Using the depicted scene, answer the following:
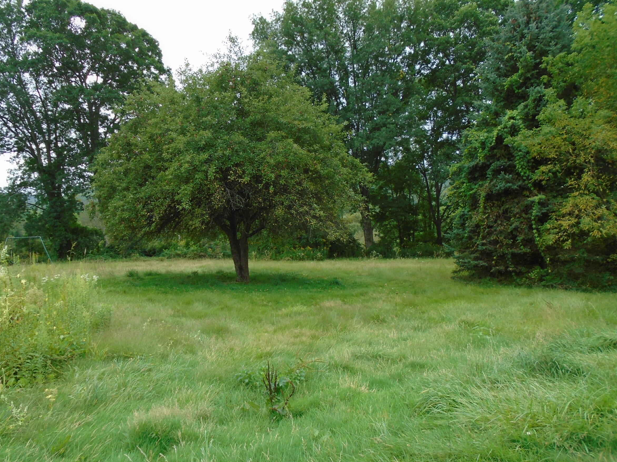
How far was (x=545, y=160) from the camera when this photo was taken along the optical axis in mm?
11866

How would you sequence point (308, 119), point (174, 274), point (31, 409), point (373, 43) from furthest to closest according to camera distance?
point (373, 43), point (174, 274), point (308, 119), point (31, 409)

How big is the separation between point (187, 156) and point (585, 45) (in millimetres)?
11951

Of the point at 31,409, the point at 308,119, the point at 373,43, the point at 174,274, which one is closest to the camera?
the point at 31,409

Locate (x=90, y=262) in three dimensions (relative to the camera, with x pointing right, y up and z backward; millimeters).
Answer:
(-13288, -1906, -21891)

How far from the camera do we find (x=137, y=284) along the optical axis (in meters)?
13.1

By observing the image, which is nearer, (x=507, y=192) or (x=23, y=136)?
(x=507, y=192)

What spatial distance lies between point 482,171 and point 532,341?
385 inches

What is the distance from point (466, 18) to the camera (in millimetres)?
25613

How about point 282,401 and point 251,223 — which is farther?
point 251,223

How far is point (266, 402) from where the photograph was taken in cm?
369

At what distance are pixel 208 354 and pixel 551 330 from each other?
5526 mm

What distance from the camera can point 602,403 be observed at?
2.55 metres

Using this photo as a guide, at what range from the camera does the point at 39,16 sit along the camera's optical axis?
23.7 metres

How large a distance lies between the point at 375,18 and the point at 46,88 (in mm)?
23158

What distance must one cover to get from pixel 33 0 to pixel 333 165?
2568 centimetres

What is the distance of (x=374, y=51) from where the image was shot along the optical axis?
25213 mm

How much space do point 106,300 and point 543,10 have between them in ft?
54.4

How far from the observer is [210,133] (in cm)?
1107

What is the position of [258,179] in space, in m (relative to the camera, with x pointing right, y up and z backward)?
(-1.71, 1.76, -12.28)

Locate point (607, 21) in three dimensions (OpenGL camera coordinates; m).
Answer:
(8.02, 5.62, -9.83)

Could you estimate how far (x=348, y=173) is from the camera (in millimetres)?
13580

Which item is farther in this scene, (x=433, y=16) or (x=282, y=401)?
(x=433, y=16)
